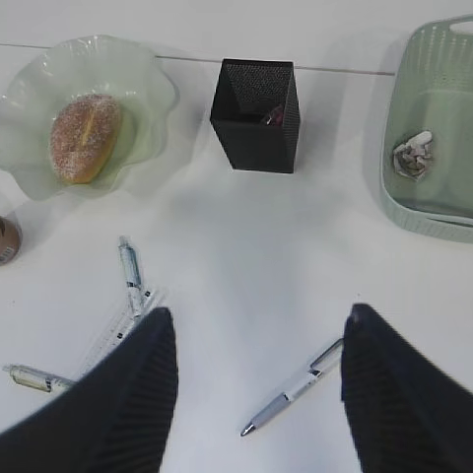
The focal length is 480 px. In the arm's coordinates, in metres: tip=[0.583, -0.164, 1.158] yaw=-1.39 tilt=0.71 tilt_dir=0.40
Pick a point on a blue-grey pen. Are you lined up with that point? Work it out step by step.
Blue-grey pen: at (328, 360)
Spot straight below the gripper: (319, 339)
Offset right in the picture ≈ 0.009 m
Offset up in the picture ≈ -0.020 m
Picture right, in the arm's axes = (cos(yaw), sin(yaw)) = (cos(-1.39), sin(-1.39)) = (0.180, -0.984)
Picture up, in the arm's axes = (-sin(yaw), cos(yaw)) = (0.984, 0.180)
Move = offset right * picture right + offset up * picture up = 0.009 * (0.180, -0.984) + (-0.020) * (0.984, 0.180) = (-0.018, -0.012) m
Target = tip + move = (0.583, -0.164) + (-0.018, -0.012) = (0.565, -0.176) m
Length of the move = sqrt((-0.018)^2 + (-0.012)^2) = 0.022 m
Lined up (within 0.02 m)? 0.022 >= 0.02, so no
